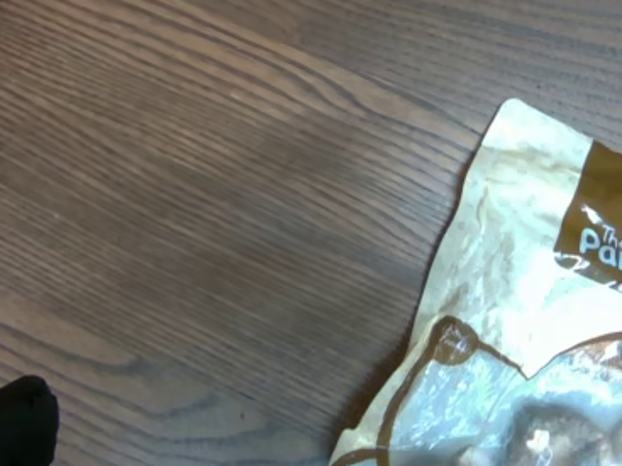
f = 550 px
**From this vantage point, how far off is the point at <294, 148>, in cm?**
25.5 cm

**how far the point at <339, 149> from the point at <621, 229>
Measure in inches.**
4.9 in

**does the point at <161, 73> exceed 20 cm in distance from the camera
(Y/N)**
Y

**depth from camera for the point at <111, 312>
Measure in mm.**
266 mm

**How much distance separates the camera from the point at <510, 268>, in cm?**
22.1 cm

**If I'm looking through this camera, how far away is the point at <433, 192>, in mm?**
249 mm

